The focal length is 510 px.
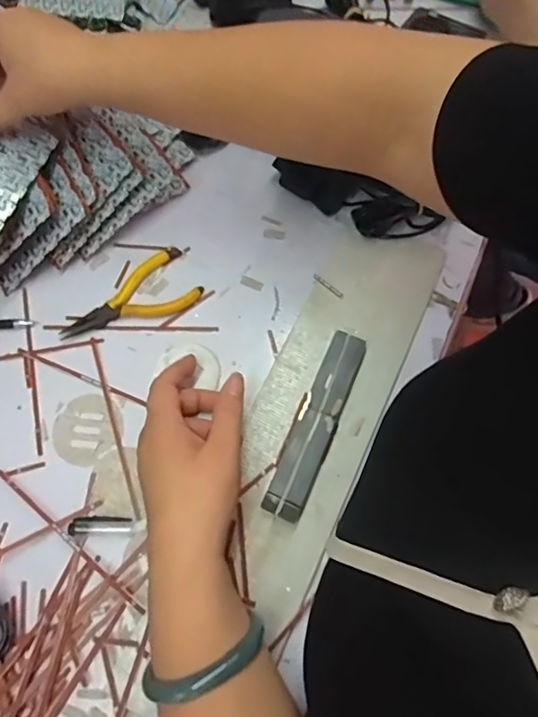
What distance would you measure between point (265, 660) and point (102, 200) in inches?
13.87

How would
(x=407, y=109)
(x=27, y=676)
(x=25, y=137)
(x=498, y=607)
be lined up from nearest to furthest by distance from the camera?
(x=498, y=607), (x=407, y=109), (x=27, y=676), (x=25, y=137)

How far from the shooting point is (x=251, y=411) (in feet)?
1.297

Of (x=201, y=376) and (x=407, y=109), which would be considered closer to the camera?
(x=407, y=109)

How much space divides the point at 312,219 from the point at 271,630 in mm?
326

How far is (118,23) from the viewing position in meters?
0.514

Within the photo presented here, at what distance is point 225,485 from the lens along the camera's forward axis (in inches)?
12.32

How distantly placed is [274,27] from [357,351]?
0.753 ft

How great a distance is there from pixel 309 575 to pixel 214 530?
0.090 metres

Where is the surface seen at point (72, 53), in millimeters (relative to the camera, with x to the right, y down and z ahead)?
(-130, -201, 307)

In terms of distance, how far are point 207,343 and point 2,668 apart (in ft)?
0.841

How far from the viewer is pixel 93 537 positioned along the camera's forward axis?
14.61 inches

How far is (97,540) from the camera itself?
0.371m

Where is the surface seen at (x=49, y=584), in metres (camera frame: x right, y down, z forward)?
(-0.154, 0.154, 0.365)

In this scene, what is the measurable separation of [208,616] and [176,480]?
0.238 feet

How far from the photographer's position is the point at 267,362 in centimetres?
41.4

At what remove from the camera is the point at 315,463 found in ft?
1.193

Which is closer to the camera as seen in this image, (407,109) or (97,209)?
(407,109)

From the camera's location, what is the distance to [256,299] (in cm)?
43.5

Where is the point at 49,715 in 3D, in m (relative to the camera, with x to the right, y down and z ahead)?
(-0.139, 0.220, 0.337)

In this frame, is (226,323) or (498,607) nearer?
(498,607)

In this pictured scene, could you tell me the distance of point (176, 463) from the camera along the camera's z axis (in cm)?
31.5

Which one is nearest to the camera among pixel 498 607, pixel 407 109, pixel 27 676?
pixel 498 607
